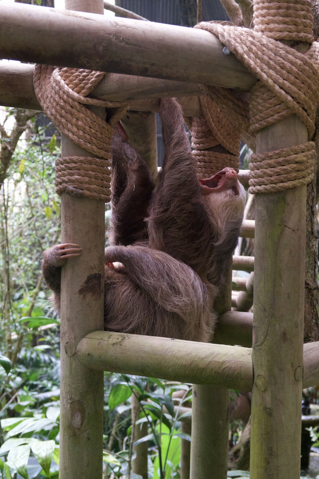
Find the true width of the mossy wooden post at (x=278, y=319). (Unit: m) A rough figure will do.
It's about 0.10m across.
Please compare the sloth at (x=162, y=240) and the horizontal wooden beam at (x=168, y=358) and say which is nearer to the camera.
The horizontal wooden beam is closer.
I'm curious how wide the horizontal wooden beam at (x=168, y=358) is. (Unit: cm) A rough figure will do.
Roughly 9cm.
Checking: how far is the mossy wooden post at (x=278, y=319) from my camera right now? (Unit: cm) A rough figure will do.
Estimated at 147cm.
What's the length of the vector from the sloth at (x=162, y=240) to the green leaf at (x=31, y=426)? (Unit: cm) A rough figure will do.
That's roughly 96cm.
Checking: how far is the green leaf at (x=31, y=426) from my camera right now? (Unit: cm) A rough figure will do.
I'd say 249cm.
